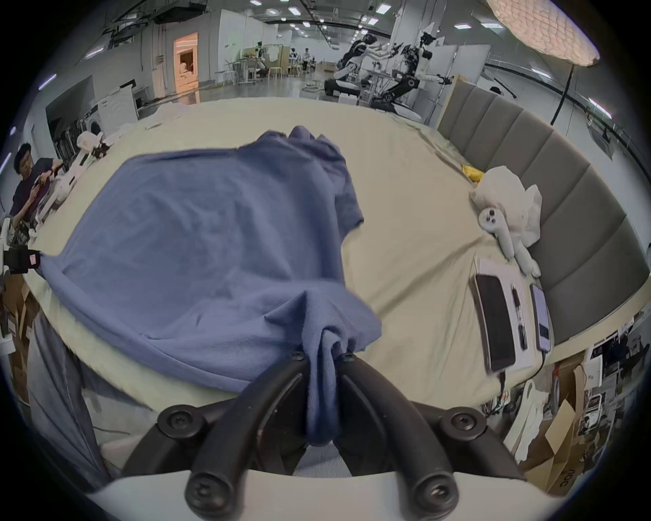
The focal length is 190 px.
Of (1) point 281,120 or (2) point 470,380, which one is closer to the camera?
(2) point 470,380

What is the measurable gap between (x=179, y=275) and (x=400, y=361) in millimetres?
264

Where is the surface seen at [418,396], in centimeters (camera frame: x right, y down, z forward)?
(9.9, 14.4, 15.8)

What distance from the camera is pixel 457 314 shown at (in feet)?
0.710

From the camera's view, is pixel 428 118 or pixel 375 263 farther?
pixel 428 118

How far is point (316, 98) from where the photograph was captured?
2.649 m

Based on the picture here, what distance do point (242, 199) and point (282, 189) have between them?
0.214ft

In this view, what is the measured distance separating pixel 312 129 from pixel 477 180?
0.550 m

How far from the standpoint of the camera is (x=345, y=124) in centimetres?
52.6

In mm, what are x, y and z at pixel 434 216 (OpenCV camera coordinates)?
(208, -84, 324)

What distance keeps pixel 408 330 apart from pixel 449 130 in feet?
3.268

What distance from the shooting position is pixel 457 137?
0.620 metres

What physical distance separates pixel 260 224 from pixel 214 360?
16.9 cm

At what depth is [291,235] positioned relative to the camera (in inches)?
9.56

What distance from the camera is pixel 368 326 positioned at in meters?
0.177

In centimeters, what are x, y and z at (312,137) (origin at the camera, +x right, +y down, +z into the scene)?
(-2.8, -26.7, 36.3)

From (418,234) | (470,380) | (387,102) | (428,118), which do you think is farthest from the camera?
(428,118)

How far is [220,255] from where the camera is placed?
0.660 feet

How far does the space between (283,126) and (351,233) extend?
42.3 centimetres

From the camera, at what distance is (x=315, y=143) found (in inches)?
13.23

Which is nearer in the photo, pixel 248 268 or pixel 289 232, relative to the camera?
pixel 248 268

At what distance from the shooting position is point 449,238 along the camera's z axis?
0.297 m

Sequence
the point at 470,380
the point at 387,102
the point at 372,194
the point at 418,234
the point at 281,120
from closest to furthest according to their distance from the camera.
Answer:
the point at 470,380, the point at 418,234, the point at 372,194, the point at 281,120, the point at 387,102
